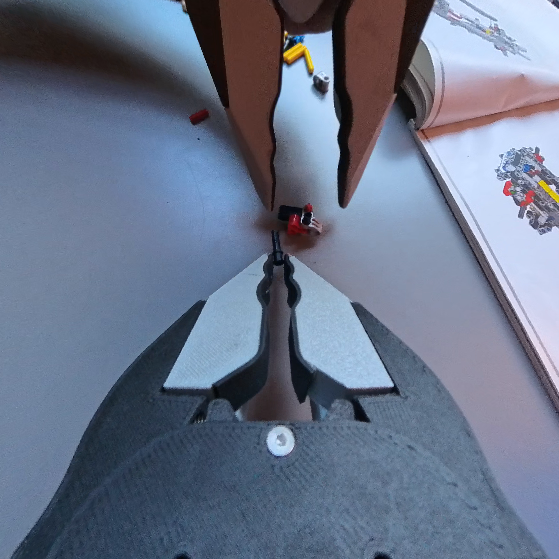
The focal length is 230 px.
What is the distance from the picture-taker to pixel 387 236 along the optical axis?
17.3 centimetres

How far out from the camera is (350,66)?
106 mm

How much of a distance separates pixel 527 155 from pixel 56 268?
0.364m

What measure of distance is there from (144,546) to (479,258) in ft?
0.733

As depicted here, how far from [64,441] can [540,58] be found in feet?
1.441

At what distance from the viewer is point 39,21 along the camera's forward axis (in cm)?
20.3

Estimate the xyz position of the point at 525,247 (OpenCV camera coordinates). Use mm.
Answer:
(181, -23, 172)

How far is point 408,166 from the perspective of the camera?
190 mm

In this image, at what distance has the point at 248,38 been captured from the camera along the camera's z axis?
0.099 metres

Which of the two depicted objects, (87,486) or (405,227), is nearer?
(87,486)

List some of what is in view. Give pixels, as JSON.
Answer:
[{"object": "shiny black plastic pin", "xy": [275, 247]}]

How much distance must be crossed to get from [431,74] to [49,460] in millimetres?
343

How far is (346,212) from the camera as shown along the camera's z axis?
0.176 m

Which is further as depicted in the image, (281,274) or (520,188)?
(520,188)

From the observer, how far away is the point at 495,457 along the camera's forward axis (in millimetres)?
140

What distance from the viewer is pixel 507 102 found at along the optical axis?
0.628 ft

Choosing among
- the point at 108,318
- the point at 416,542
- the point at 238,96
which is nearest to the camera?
the point at 416,542

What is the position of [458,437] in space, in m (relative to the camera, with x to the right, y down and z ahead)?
(0.041, 0.037, 0.054)
